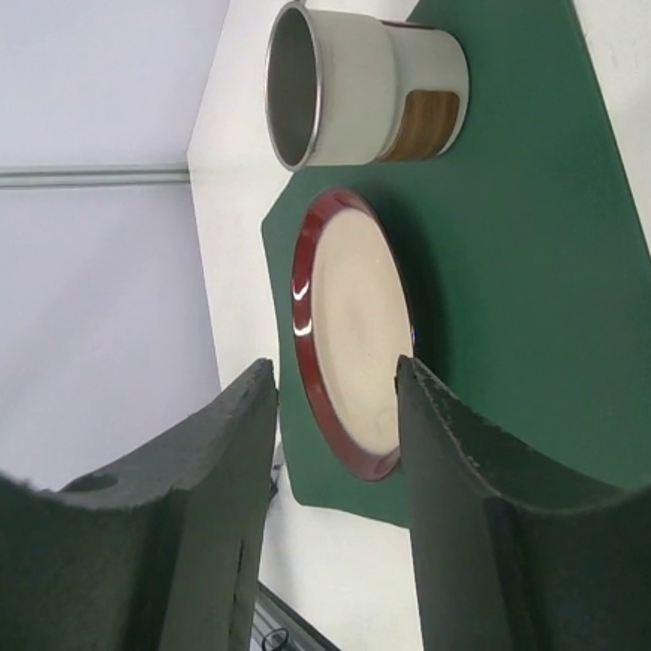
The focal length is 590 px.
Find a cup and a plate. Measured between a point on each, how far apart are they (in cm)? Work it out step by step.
Cup: pixel (362, 89), depth ~ 25.6 cm
Plate: pixel (349, 306), depth ~ 42.1 cm
Difference across the image ~ 9.7 cm
Depth difference = 42.1 - 25.6 = 16.5 cm
Total distance = sqrt(difference across the image**2 + depth difference**2) = sqrt(9.7**2 + 16.5**2) = 19.1 cm
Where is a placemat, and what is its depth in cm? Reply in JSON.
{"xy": [515, 232], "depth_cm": 26.6}
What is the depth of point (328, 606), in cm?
57.0
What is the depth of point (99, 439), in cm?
93.5
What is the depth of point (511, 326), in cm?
27.5
